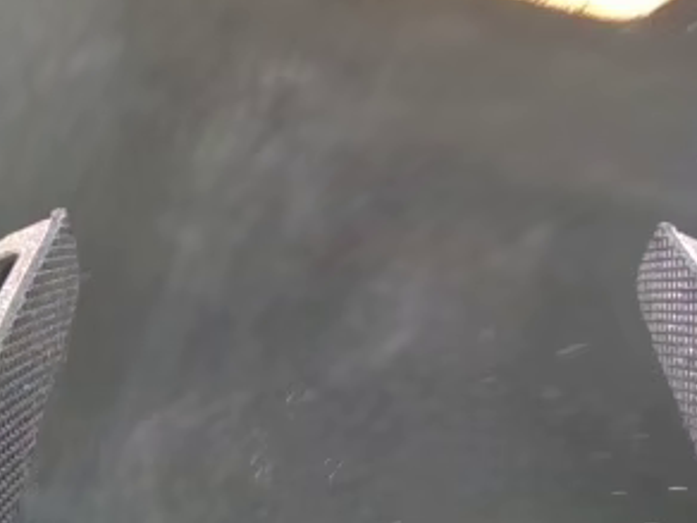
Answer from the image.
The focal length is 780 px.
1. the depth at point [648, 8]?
About 44 cm.
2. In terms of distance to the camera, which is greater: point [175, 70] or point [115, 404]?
Point [175, 70].
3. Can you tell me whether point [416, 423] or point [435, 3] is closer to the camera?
Point [416, 423].
